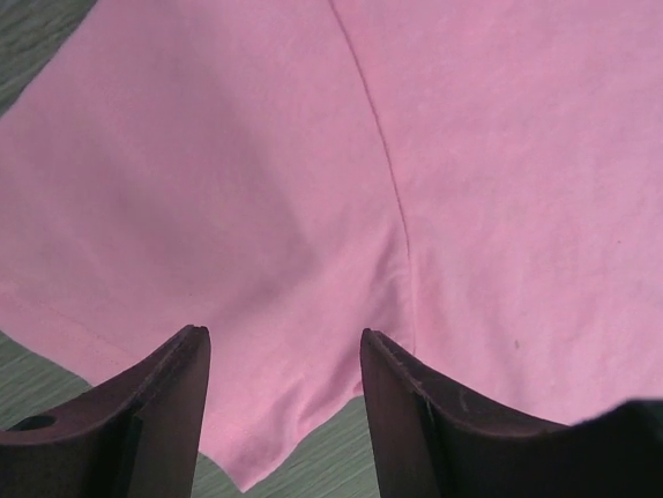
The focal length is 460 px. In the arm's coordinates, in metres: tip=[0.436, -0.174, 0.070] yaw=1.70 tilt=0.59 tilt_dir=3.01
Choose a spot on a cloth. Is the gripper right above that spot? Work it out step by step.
Cloth: pixel (284, 176)
Going straight down, the gripper lands at: (265, 286)
Error right in the image ~ 0.007 m
Error up in the image ~ 0.046 m
Image right, in the arm's axes = (cos(yaw), sin(yaw)) = (cos(1.70), sin(1.70)) = (-0.129, 0.992)
Image up, in the arm's axes = (-sin(yaw), cos(yaw)) = (-0.992, -0.129)
Move = error right * image right + error up * image up = 0.007 * (-0.129, 0.992) + 0.046 * (-0.992, -0.129) = (-0.047, 0.001) m
Goal = tip + move = (0.436, -0.174) + (-0.047, 0.001) = (0.389, -0.173) m
Length of the move = sqrt((-0.047)**2 + 0.001**2) = 0.047 m
Lined up (within 0.02 m)? 0.047 >= 0.02, so no
